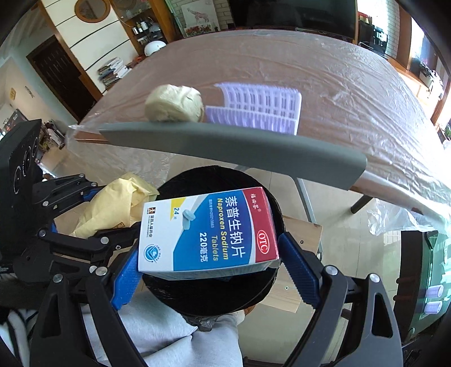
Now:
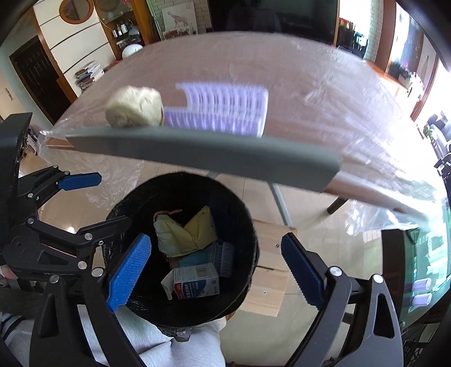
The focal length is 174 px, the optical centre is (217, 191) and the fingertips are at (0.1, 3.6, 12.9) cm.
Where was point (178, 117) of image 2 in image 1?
[219, 114]
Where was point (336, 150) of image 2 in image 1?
[362, 150]
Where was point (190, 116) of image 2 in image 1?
[231, 114]
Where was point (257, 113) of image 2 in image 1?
[291, 113]
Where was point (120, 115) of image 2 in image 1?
[161, 111]
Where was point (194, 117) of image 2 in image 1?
[234, 114]
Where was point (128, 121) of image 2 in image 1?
[168, 117]
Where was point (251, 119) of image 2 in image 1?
[286, 118]
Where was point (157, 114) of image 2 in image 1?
[197, 111]
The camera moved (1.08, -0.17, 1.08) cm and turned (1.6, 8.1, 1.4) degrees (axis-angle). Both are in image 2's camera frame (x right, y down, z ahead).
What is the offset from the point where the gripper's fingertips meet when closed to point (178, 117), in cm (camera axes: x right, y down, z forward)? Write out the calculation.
In image 1: (219, 114)
Lens distortion: too large to triangulate
Estimated depth ≈ 12.6 cm
Right of the camera ≈ -3.1 cm
Down from the camera ≈ -5.8 cm
Offset = (right, down, depth) − fingertips = (-3.1, -5.8, 12.6) − (0.1, 3.6, 12.9) = (-3.2, -9.4, -0.3) cm
Between the fingers? no
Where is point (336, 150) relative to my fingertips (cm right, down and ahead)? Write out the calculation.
In image 1: (362, 150)
Lens distortion: too large to triangulate
Estimated depth ≈ 11.9 cm
Right of the camera ≈ 10.1 cm
Down from the camera ≈ -3.5 cm
Offset = (right, down, depth) − fingertips = (10.1, -3.5, 11.9) − (0.1, 3.6, 12.9) = (10.0, -7.1, -1.0) cm
Between the fingers? no
